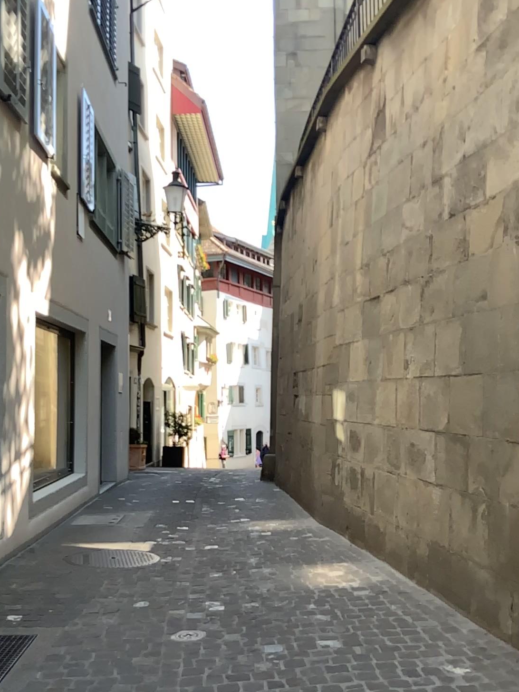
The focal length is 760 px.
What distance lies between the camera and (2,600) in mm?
4671

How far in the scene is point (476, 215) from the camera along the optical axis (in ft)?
14.4

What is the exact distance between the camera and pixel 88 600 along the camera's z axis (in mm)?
4671

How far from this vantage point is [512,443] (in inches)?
151

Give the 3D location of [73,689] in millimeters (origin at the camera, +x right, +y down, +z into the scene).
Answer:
(-817, 1512, 3303)

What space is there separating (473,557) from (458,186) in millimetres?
2210

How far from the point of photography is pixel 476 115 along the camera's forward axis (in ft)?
14.7

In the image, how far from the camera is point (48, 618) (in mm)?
4321

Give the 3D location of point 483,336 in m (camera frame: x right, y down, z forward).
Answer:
(1.25, -0.05, 4.20)

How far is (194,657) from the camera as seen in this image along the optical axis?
144 inches

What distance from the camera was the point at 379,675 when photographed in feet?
10.9

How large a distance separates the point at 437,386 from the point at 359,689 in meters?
2.16

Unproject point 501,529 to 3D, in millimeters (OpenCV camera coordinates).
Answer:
(1254, 948, 3883)

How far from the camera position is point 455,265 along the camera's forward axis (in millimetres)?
4671
